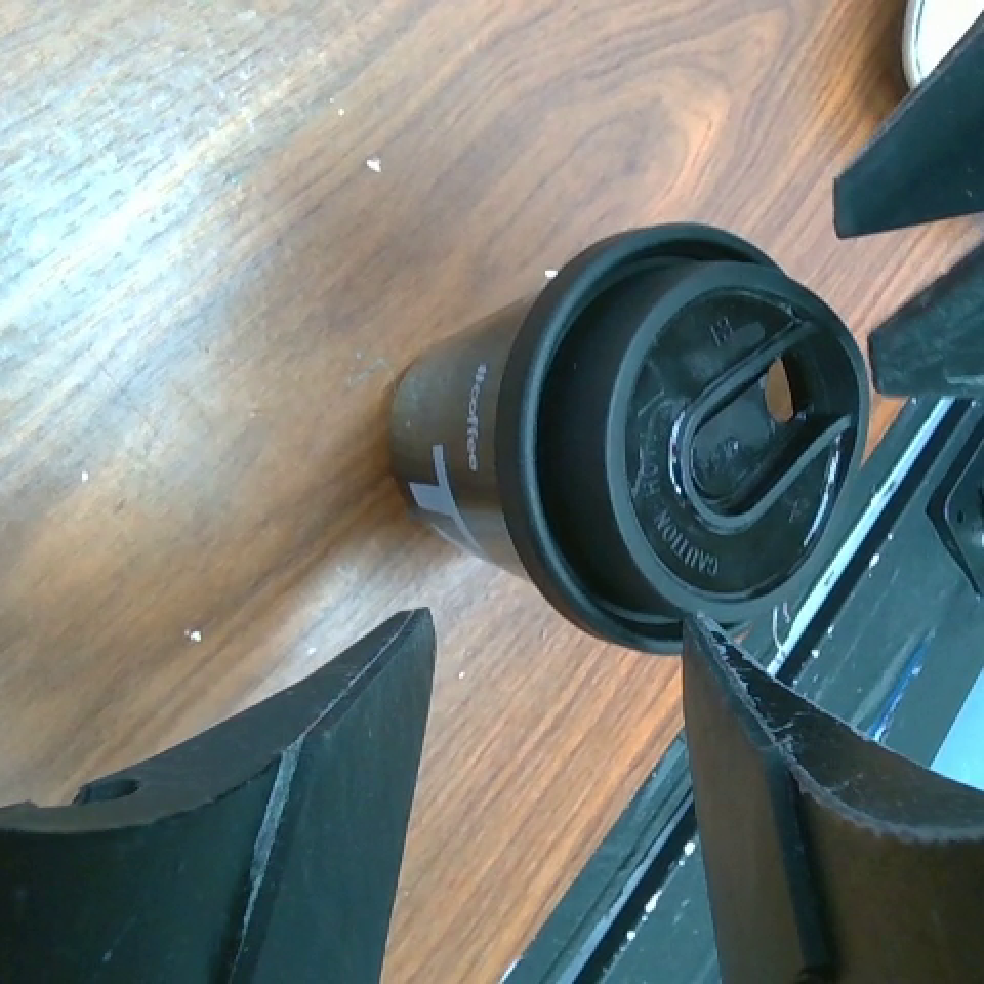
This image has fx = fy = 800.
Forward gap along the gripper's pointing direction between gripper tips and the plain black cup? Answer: 0.8 in
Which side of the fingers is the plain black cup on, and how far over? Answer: 0.3 in to the right
